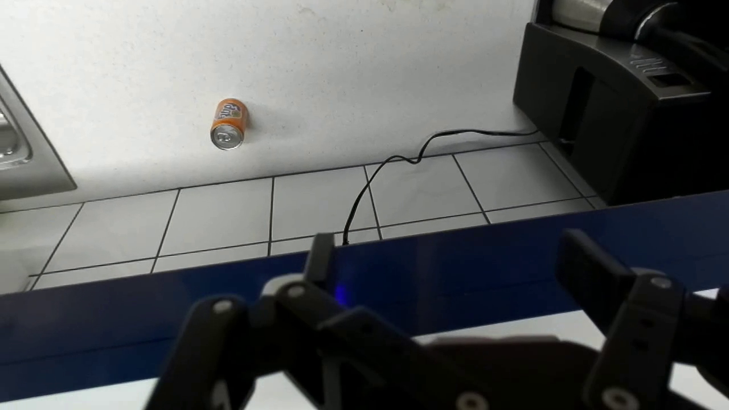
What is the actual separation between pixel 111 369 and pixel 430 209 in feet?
2.14

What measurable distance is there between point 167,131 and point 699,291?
0.84 meters

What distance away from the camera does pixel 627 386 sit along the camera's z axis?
0.07 metres

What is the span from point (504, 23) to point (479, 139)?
24.8 centimetres

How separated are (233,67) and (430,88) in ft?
1.24

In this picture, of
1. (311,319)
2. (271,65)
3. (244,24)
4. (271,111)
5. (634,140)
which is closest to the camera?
(311,319)

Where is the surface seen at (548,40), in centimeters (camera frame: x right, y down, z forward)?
(30.9, -27.4, 71.5)

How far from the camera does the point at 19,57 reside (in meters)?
0.70

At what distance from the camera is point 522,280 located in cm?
24.0

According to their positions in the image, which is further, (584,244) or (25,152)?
(25,152)

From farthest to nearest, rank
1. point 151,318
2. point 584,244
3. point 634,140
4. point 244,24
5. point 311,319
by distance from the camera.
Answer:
point 244,24 > point 634,140 > point 151,318 > point 584,244 > point 311,319

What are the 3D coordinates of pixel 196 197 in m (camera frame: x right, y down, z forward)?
(-0.362, -0.005, 0.874)

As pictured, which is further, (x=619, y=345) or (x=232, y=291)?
(x=232, y=291)

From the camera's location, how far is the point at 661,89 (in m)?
0.50

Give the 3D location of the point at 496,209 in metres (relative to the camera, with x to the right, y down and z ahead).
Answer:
(0.245, 0.017, 0.797)

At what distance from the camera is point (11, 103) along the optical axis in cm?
74.2

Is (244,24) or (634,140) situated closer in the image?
(634,140)

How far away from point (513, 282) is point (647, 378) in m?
0.17

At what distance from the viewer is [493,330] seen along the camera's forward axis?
218 millimetres

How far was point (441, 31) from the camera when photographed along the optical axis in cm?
76.6

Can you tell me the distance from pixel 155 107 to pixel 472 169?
64.5 centimetres

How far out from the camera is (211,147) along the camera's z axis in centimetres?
84.9

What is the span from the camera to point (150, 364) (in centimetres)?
21.2
